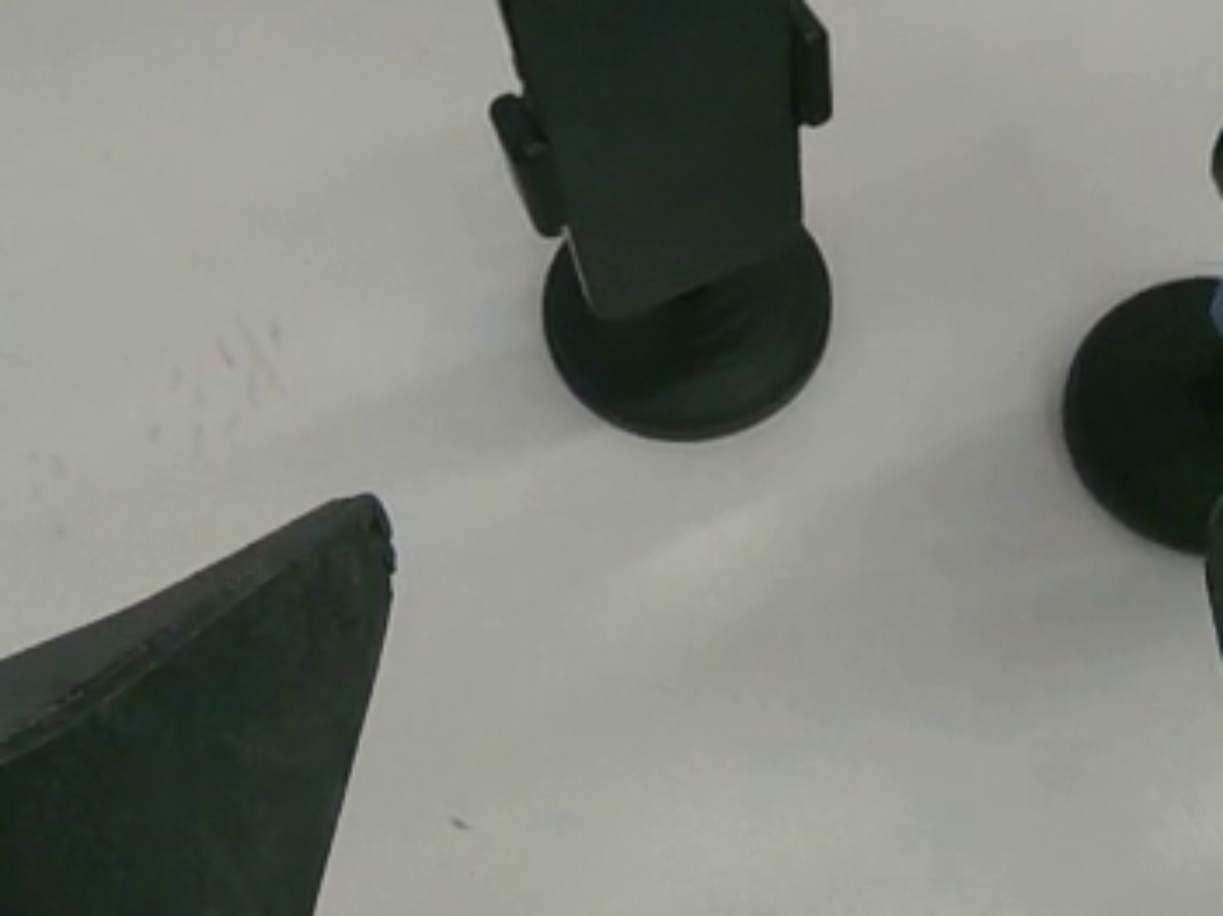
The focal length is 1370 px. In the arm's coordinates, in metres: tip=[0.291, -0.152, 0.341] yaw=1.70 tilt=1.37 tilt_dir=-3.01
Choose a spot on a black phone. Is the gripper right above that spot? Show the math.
Black phone: pixel (663, 74)
Going straight down, the gripper lands at: (793, 899)
Error right in the picture ≈ -0.035 m
Error up in the picture ≈ 0.169 m
Picture right, in the arm's axes = (cos(yaw), sin(yaw)) = (cos(1.70), sin(1.70)) = (-0.129, 0.992)
Picture up, in the arm's axes = (-sin(yaw), cos(yaw)) = (-0.992, -0.129)
Move = error right × picture right + error up × picture up = -0.035 × (-0.129, 0.992) + 0.169 × (-0.992, -0.129) = (-0.163, -0.057) m
Goal = tip + move = (0.291, -0.152) + (-0.163, -0.057) = (0.128, -0.209) m
Length of the move = √((-0.163)² + (-0.057)²) = 0.173 m
Lined up (within 0.02 m)? 0.173 ≥ 0.02, so no
